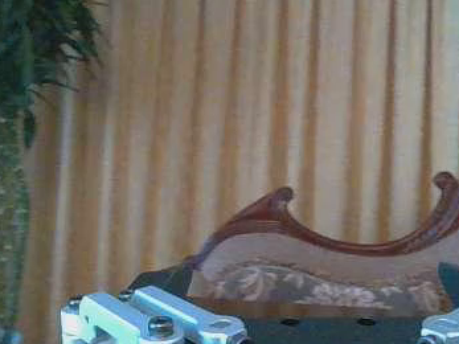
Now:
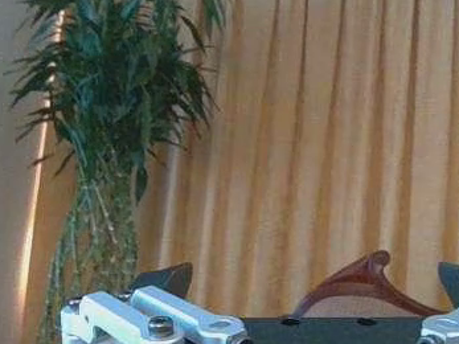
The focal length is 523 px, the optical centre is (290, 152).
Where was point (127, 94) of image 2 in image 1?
[4, 31]
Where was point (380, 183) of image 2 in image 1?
[285, 121]
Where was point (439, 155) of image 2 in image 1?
[343, 91]
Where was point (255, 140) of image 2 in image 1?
[156, 81]
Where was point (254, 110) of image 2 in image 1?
[153, 48]
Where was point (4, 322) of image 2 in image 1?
out of view
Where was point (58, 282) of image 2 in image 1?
out of view
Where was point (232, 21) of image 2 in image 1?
out of view
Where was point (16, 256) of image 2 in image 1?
out of view
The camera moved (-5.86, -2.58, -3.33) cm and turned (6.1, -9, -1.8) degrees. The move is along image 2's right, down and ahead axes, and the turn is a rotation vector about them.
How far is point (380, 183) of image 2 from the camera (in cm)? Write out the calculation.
Same point in image 1: (285, 121)
Lens distortion: small
With the camera's turn undone = (285, 121) rotated by (-6.1, 9, 1.8) degrees = (368, 178)
Disparity in x = 368 - 380 = -12 px
Pixels from centre = 368 - 290 = 78 px
Depth = (focal length × move right - pixels from centre × move ahead) / disparity = (523 × (-5.86) - 78 × (-3.33)) / (-12) = (-3064.78 - (-259.74)) / (-12) = -2805.04 / (-12) = 233.8 cm
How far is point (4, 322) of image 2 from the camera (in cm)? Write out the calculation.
Same point in image 1: out of view, so can't triangulate
Estimated depth ≈ 252.9 cm
